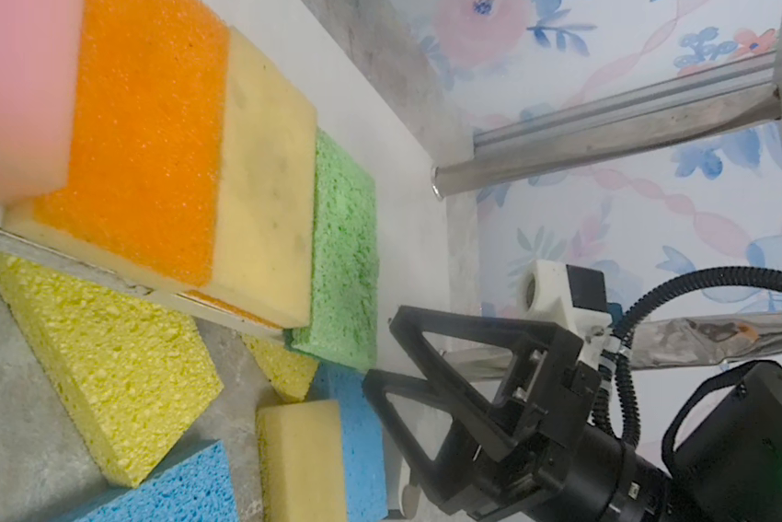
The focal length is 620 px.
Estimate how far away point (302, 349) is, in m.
0.315
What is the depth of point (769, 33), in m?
0.785
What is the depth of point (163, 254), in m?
0.222
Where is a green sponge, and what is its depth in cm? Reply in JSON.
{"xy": [335, 336], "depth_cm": 32.7}
